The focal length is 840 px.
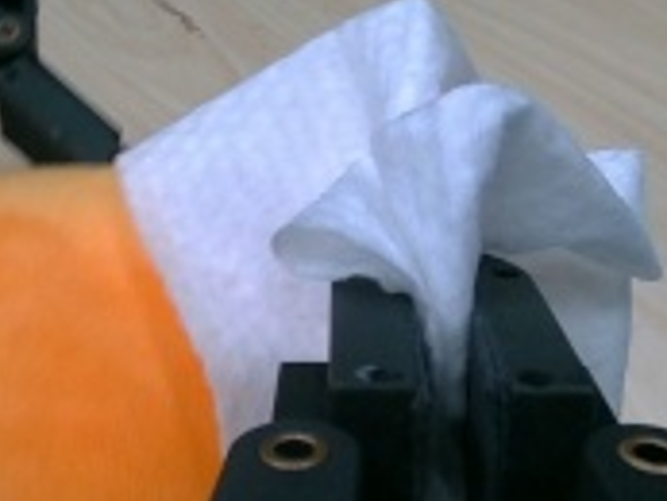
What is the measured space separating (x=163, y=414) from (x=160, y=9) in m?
0.344

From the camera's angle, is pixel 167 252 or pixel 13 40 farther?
pixel 13 40

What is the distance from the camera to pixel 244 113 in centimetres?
11.9

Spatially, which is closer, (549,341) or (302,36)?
(549,341)

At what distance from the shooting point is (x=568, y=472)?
2.90 inches

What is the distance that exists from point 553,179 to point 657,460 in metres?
0.037

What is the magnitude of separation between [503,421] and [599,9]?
1.089 feet

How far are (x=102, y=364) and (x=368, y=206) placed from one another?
0.132 feet

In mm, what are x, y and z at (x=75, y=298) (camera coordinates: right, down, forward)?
(-34, 6, 111)

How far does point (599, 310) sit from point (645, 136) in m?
0.215

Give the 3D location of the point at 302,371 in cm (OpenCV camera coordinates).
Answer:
(-0.3, 1.3, 8.7)

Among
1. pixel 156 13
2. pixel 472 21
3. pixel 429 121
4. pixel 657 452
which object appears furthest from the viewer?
pixel 156 13

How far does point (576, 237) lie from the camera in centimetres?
9.9

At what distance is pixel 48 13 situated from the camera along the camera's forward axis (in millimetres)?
423

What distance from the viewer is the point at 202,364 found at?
106 millimetres

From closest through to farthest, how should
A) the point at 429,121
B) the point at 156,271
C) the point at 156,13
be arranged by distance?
1. the point at 429,121
2. the point at 156,271
3. the point at 156,13

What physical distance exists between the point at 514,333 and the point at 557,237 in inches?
0.85

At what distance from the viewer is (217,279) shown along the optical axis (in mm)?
108

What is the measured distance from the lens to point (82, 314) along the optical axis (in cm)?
11.0

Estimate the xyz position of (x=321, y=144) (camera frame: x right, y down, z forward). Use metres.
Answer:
(-0.001, -0.014, 0.109)

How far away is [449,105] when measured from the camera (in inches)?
3.59

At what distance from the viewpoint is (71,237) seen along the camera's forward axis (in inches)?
4.60

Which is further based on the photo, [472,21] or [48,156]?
[472,21]
